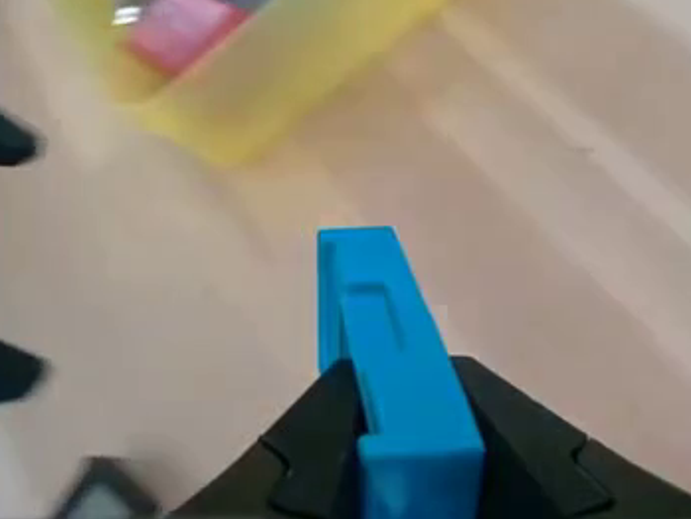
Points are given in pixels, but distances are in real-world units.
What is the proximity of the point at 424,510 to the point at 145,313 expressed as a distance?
23.6cm

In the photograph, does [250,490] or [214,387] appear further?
[214,387]

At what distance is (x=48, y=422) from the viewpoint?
0.946ft

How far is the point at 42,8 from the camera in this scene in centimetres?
39.7

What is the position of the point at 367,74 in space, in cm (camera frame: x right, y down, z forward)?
(1.0, -8.5, 29.9)

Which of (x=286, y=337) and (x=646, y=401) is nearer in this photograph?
(x=646, y=401)

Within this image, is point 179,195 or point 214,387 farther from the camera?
point 179,195

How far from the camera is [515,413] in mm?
82

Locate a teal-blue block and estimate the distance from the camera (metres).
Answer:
(363, 302), 0.104 metres

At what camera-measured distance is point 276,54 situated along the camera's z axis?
0.856ft

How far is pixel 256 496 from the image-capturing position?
0.062m

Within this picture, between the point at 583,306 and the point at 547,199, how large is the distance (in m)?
0.045

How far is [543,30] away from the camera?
277 millimetres

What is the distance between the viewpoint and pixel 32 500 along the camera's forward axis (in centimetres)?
27.7

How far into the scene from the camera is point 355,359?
0.091 m

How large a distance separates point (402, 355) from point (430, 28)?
23.8 cm

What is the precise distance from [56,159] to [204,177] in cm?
9.6

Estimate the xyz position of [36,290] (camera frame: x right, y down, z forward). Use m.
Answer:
(-0.153, 0.015, 0.318)
